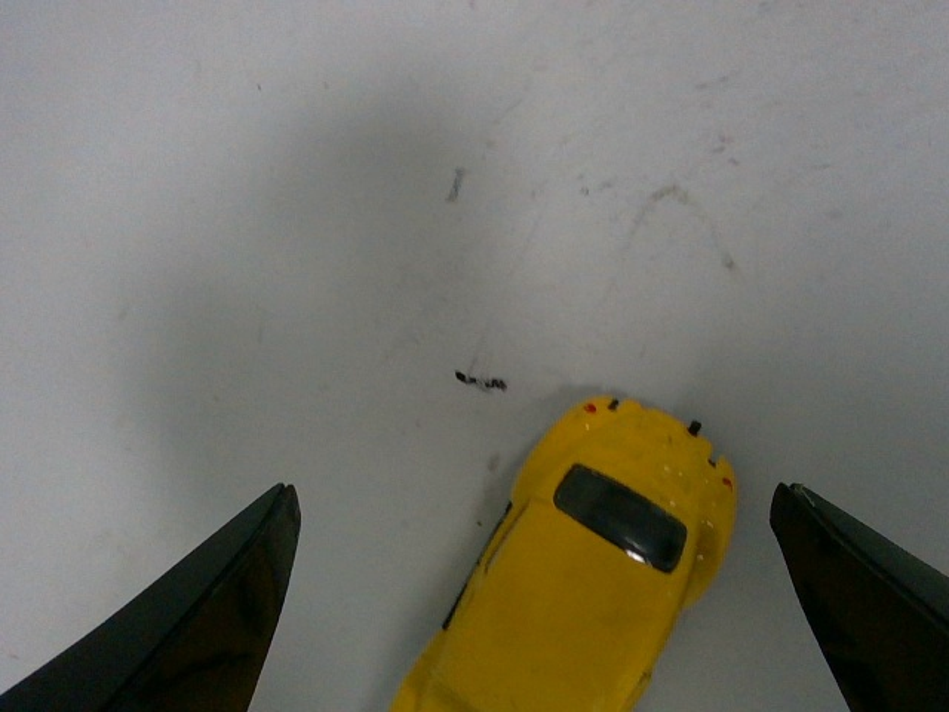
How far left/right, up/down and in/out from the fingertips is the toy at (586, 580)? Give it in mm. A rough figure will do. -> right 13 millimetres, down 22 millimetres, back 1 millimetre
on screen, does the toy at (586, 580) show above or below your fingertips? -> below
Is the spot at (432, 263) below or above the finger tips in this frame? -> above
